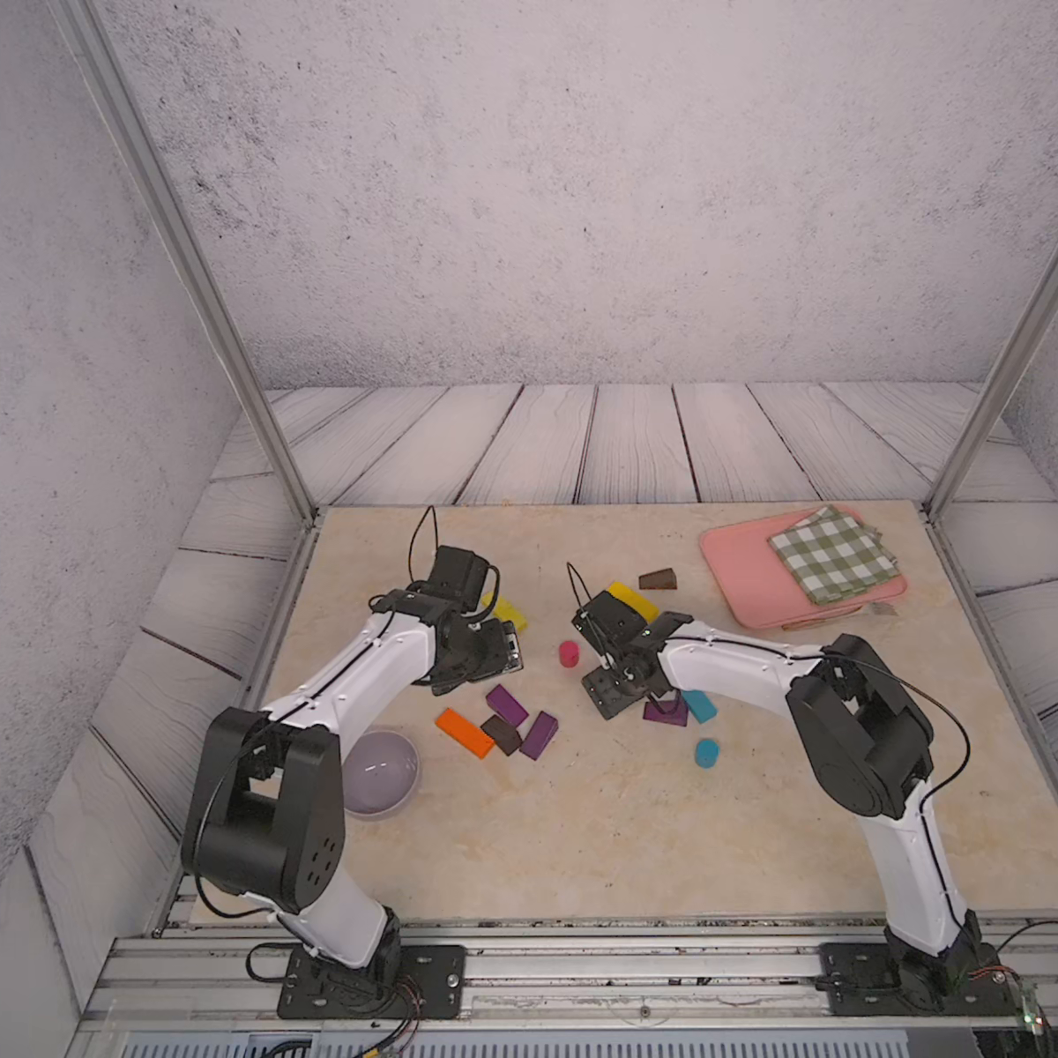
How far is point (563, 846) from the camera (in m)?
0.854
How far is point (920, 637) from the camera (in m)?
1.056
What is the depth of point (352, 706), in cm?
51.9
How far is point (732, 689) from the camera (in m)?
0.643
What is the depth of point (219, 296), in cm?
95.2
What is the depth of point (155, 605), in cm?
83.9
